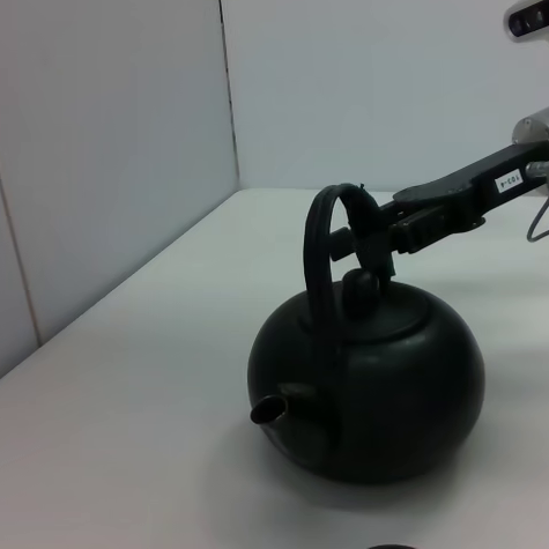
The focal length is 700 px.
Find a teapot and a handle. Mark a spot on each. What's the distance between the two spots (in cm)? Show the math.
Teapot: pixel (366, 369), depth: about 35.6 cm
Handle: pixel (362, 208), depth: about 40.8 cm
Gap in the image plane: about 8.6 cm
Depth gap = 40.8 - 35.6 = 5.2 cm
Distance = sqrt(gap in the image plane^2 + depth gap^2) = sqrt(8.6^2 + 5.2^2) = 10.0 cm
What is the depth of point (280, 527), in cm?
36.9
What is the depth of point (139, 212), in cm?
69.9
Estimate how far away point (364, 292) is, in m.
0.383
